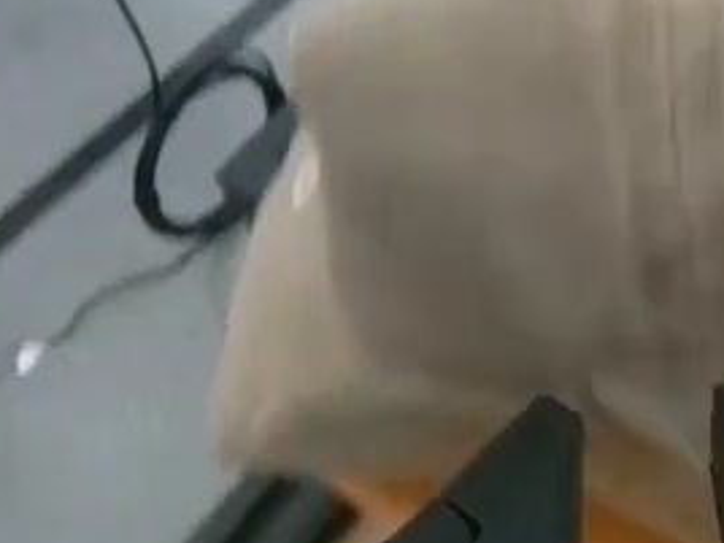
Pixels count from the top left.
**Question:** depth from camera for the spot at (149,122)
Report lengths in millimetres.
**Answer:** 1639 millimetres.

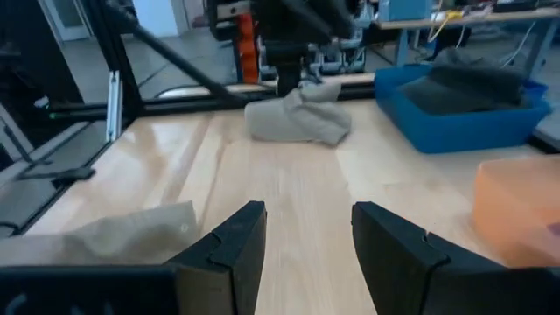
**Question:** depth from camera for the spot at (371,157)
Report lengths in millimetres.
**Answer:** 444 millimetres.

